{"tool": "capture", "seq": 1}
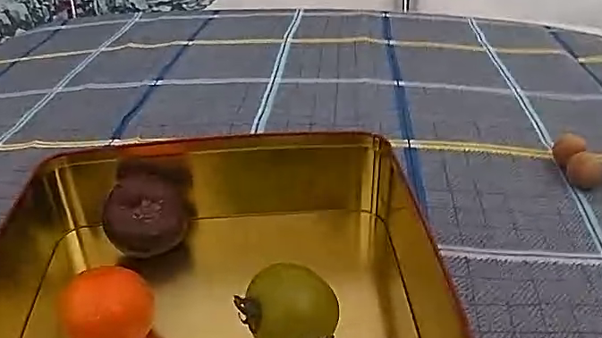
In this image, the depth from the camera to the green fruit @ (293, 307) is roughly 200 millimetres.
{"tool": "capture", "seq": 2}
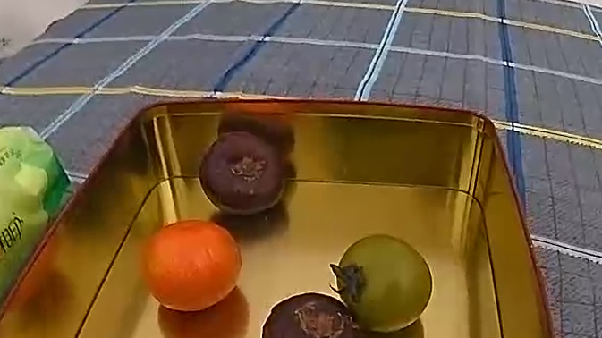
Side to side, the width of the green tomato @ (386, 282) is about 34 millimetres.
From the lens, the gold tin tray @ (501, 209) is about 215 millimetres away.
